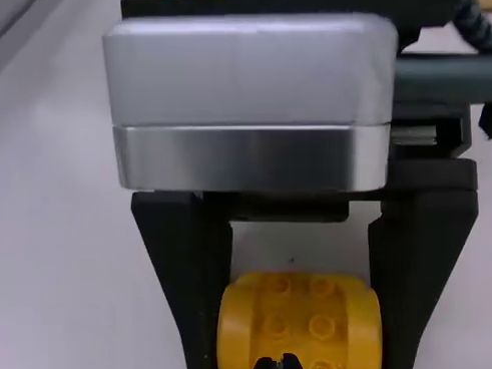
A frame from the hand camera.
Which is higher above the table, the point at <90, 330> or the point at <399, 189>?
The point at <399, 189>
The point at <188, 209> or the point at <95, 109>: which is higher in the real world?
The point at <188, 209>
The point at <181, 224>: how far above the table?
About 6.7 cm
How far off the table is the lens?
About 15.6 cm
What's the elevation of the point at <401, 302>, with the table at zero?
About 4.7 cm
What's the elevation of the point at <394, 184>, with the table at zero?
About 7.4 cm
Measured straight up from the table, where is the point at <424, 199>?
About 7.2 cm
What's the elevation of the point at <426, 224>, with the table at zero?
About 6.7 cm
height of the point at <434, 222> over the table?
About 6.8 cm
